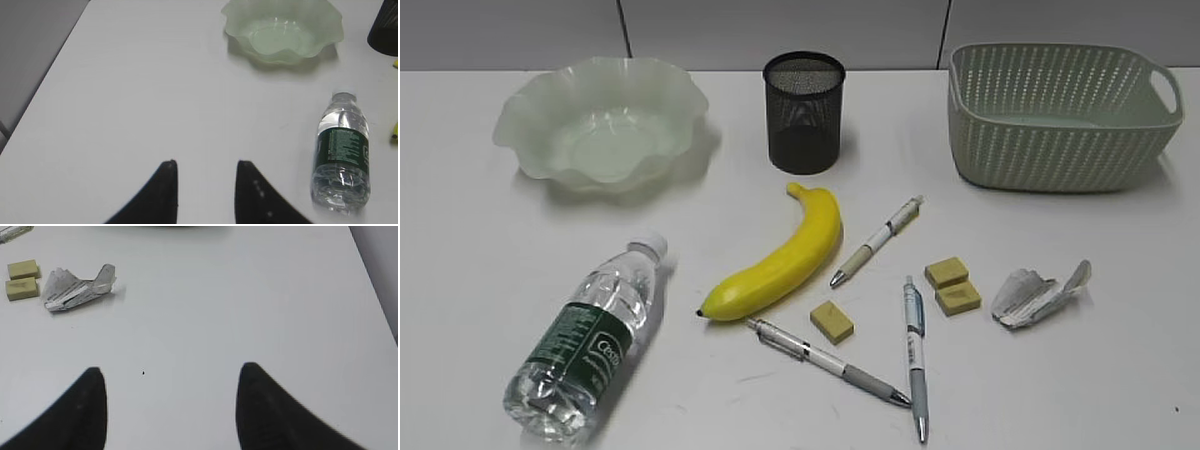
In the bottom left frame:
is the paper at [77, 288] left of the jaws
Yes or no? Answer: Yes
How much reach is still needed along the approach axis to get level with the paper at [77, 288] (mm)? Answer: The paper at [77, 288]: 286 millimetres.
